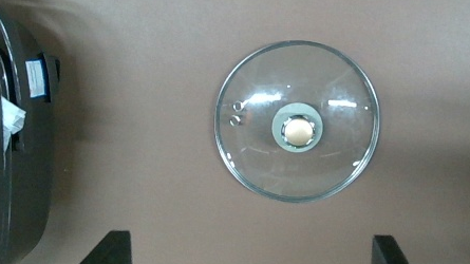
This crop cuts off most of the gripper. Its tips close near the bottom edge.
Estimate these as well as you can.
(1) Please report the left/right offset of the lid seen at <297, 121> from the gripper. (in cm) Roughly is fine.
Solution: right 4
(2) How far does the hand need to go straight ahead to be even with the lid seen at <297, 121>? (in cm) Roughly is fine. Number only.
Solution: 38
